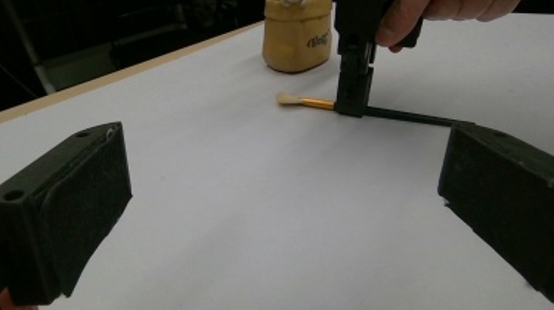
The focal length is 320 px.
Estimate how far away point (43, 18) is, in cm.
138.3
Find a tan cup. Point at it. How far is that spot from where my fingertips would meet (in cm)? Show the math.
Where the fingertips would meet: at (290, 138), depth ≈ 11.2 cm
Tan cup: at (297, 22), depth ≈ 34.4 cm
Forward = object depth - fingertip depth = 34.4 - 11.2 = 23.2 cm
Right of the fingertips ≈ 2.9 cm
Down from the fingertips ≈ -12.0 cm
Distance = √(forward² + right² + down²) = √(23.2² + 2.9² + (-12.0)²) = 26.3 cm
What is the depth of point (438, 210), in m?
0.186
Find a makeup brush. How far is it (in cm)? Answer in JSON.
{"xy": [285, 99], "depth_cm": 31.1}
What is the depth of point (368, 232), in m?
0.178
